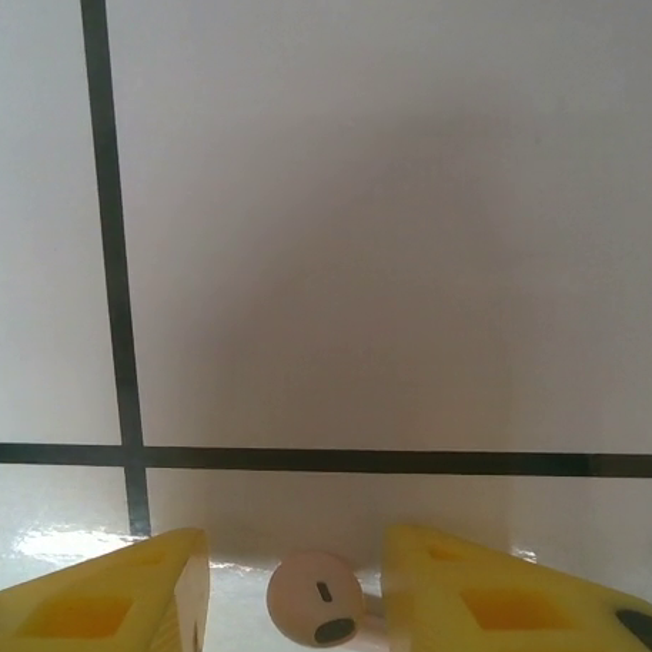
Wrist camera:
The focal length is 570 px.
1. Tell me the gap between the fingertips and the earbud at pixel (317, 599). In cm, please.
0.8
